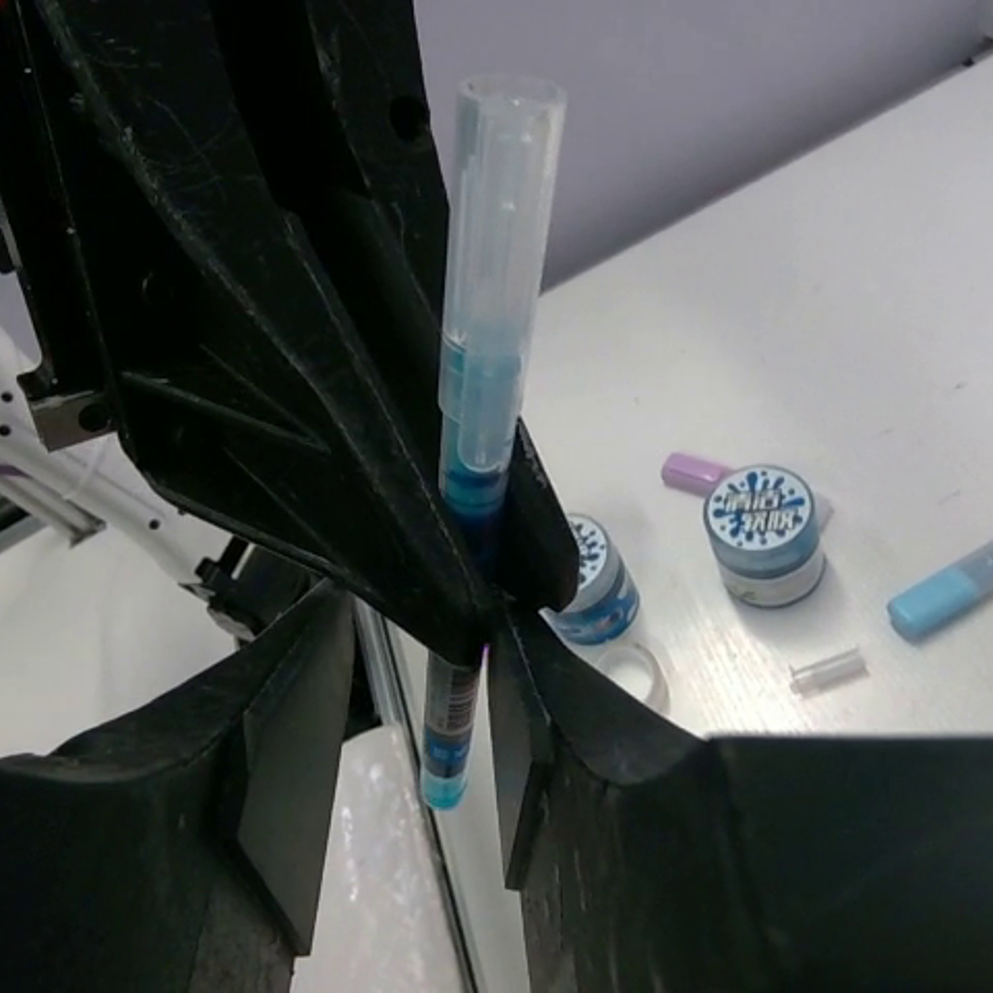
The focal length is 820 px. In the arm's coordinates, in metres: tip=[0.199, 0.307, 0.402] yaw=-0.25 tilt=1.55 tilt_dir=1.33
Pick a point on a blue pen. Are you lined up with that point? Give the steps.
Blue pen: at (948, 594)
Spot straight below the gripper: (416, 594)
Gap right in the picture ≈ 0.160 m
Gap up in the picture ≈ 0.167 m
Picture right, in the arm's axes = (cos(yaw), sin(yaw)) = (cos(-0.25), sin(-0.25)) = (0.969, -0.247)
Picture up, in the arm's axes = (-sin(yaw), cos(yaw)) = (0.247, 0.969)
Move = gap right · picture right + gap up · picture up = 0.160 · (0.969, -0.247) + 0.167 · (0.247, 0.969) = (0.196, 0.122) m
Target = tip + move = (0.199, 0.307) + (0.196, 0.122) = (0.395, 0.429) m
Length of the move = √(0.196² + 0.122²) = 0.231 m
Lined up (within 0.02 m)? 0.231 ≥ 0.02, so no
